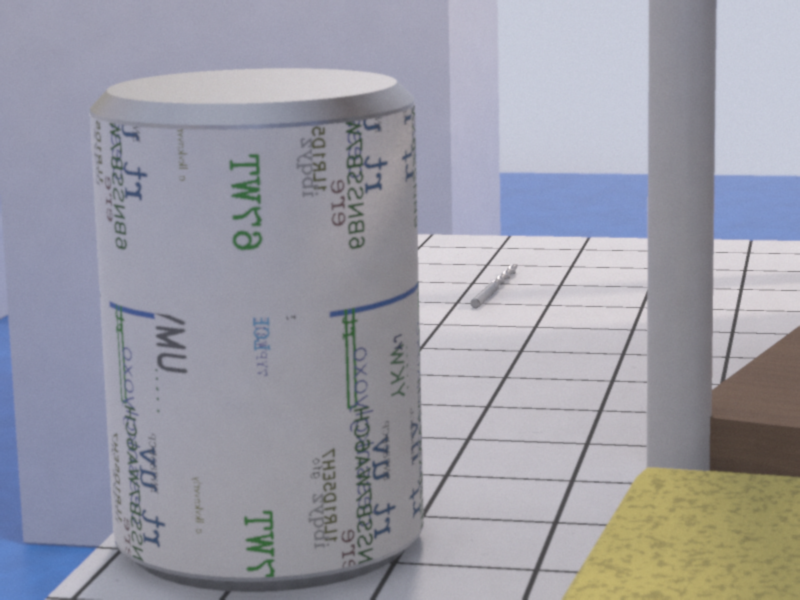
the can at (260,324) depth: 43.8 cm
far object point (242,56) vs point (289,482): Point (242,56)
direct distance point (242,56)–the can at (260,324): 185.6 cm
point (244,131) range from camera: 42.9 cm
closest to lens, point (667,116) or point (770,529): Point (770,529)
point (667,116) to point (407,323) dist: 9.5 cm
